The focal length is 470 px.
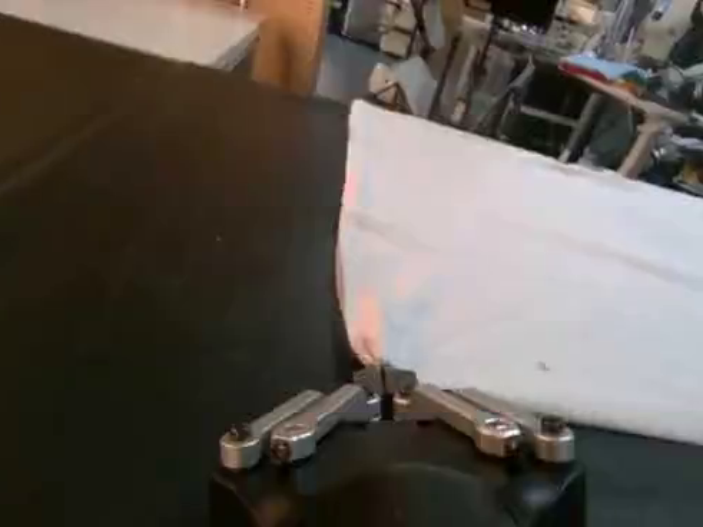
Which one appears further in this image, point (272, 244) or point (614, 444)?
point (272, 244)

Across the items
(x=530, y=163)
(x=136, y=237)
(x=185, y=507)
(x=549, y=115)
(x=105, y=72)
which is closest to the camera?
(x=185, y=507)

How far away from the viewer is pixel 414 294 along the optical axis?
0.984ft

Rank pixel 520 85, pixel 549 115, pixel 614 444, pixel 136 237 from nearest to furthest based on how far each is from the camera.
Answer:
pixel 614 444
pixel 136 237
pixel 520 85
pixel 549 115

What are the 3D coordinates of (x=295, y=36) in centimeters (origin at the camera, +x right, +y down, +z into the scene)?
(-12.2, -49.8, 103.7)

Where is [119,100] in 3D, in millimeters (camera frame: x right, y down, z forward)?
(-215, -151, 441)

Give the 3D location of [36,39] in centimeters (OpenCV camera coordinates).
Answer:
(-34.5, -24.5, 52.0)

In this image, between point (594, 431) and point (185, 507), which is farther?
point (594, 431)

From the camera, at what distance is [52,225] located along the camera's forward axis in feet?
0.88

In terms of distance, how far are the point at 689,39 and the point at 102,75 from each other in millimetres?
3308

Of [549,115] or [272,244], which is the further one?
[549,115]

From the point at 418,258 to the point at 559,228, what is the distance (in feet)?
0.60

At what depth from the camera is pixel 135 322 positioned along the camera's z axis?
22.6 cm

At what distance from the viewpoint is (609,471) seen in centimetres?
22.3

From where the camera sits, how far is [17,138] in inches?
13.36

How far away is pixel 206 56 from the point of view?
64.2cm

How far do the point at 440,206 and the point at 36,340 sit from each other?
317 mm

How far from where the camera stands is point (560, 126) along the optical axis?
3999 mm

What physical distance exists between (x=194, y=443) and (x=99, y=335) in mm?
71

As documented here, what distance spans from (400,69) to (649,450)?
3404 mm

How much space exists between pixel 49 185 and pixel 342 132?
299 millimetres

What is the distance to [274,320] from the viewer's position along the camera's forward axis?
0.25 metres

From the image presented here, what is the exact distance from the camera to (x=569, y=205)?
0.50 meters
